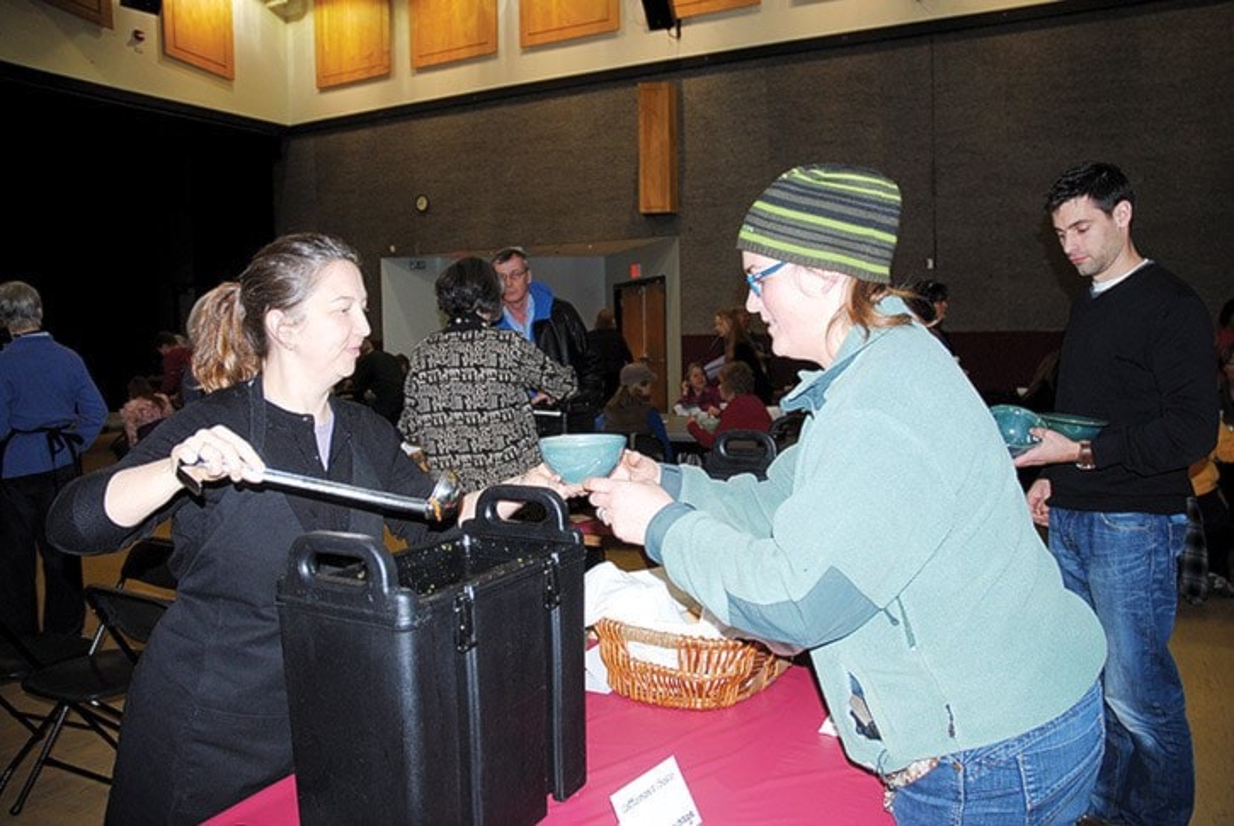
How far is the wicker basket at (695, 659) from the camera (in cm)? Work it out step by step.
Edges: (593, 634), (790, 663)
Physical size ≈ 34.0 cm
Size in the image = √((790 - 593)² + (663 - 634)²) = 199 px
Focal length ≈ 910 px
Depth = focal length × physical size / size in the image = 910 × 34.0 / 199 = 155.5 cm
